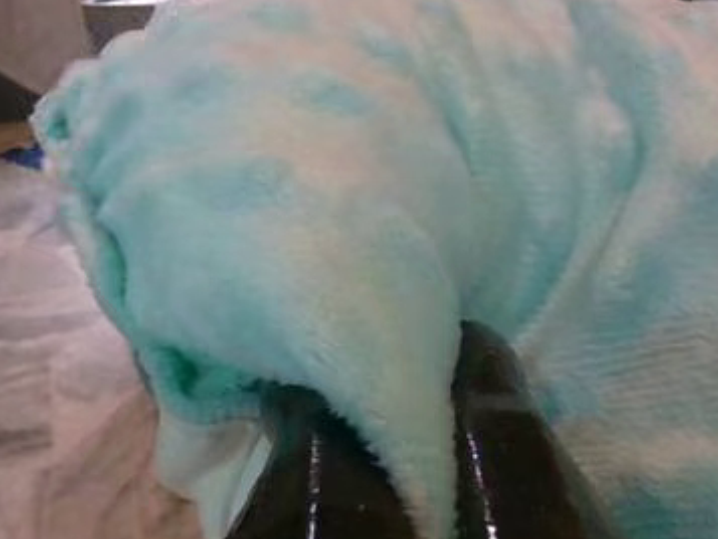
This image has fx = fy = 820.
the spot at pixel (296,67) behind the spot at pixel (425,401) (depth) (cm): 4.0
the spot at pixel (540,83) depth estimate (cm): 12.4
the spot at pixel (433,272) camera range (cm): 8.4
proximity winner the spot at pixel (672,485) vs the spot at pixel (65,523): spot at pixel (672,485)
